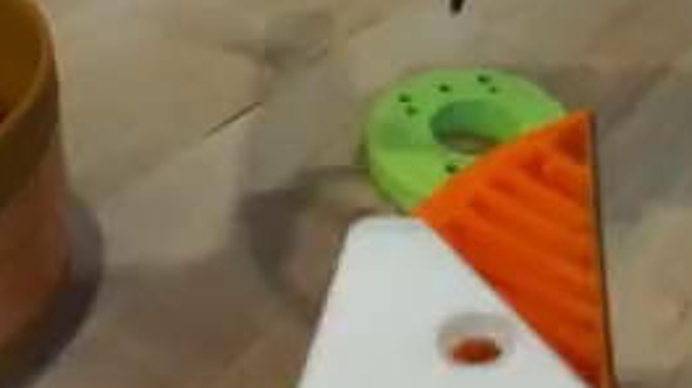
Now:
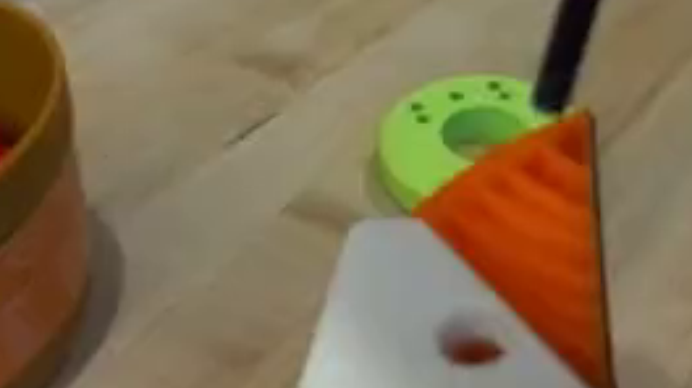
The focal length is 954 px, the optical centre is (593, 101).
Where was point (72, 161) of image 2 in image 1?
[56, 142]
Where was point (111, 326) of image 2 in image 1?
[90, 310]
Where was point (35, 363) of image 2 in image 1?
[12, 345]
